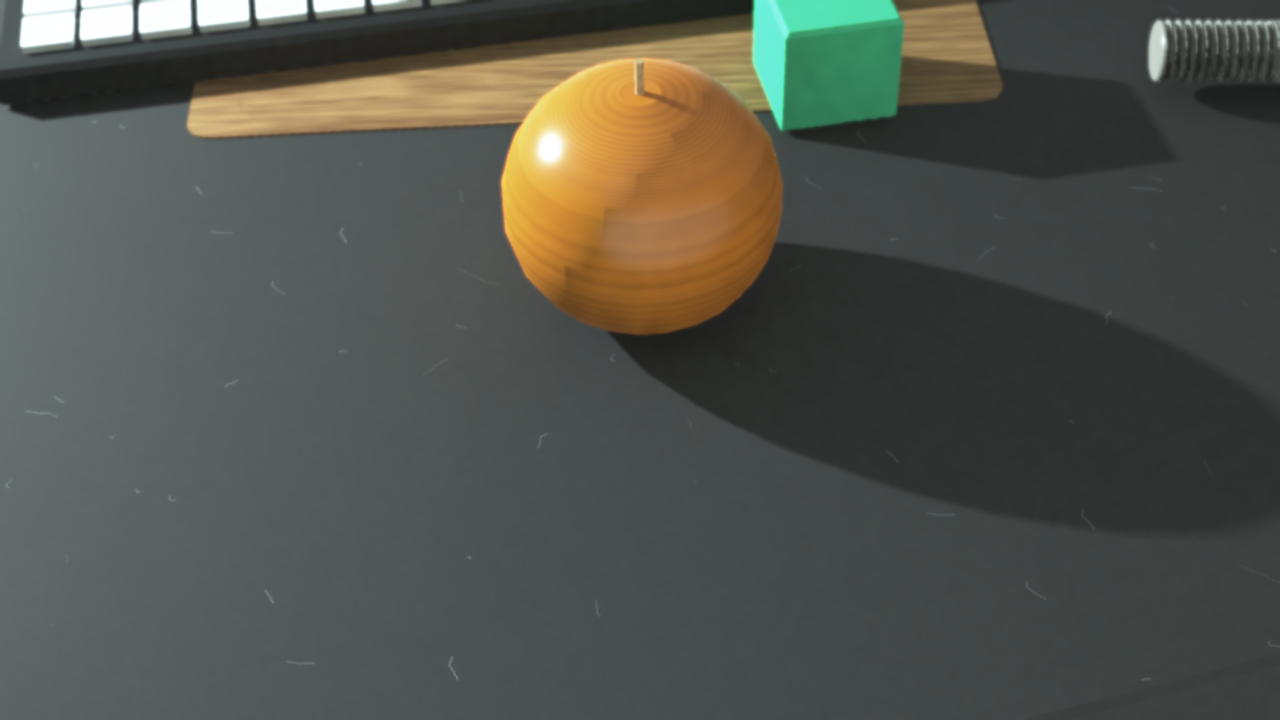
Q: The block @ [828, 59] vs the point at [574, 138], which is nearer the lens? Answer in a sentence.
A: In the comparison between the block @ [828, 59] and the point at [574, 138], the closer to the camera is the point at [574, 138].
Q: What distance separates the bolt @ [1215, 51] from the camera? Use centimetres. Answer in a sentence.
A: The estimated depth of the bolt @ [1215, 51] from the camera is 58.7 cm.
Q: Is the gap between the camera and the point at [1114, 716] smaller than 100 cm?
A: yes
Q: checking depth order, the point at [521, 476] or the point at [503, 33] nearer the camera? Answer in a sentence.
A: Of the point at [521, 476] and the point at [503, 33], the shallower in depth is the point at [521, 476].
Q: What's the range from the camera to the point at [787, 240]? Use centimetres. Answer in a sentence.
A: In this image, the depth of the point at [787, 240] is roughly 55.8 cm.
